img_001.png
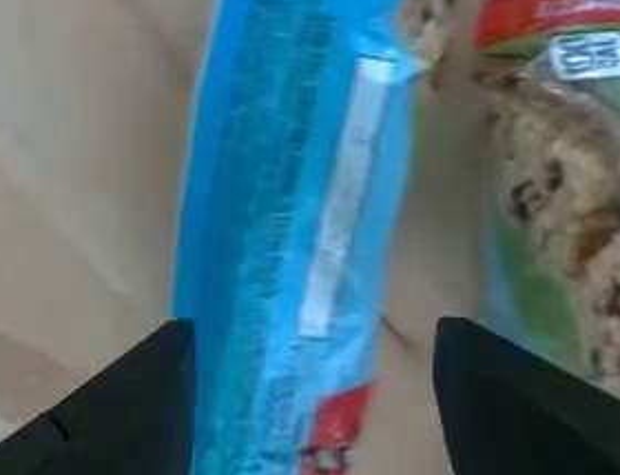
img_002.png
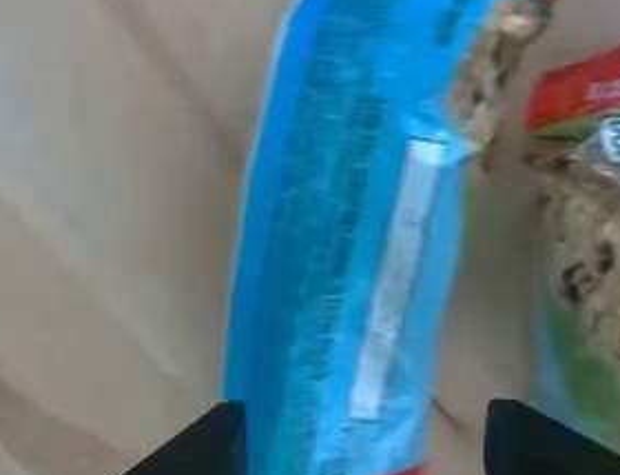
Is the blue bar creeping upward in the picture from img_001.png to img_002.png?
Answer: No
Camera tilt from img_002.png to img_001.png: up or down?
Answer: Down
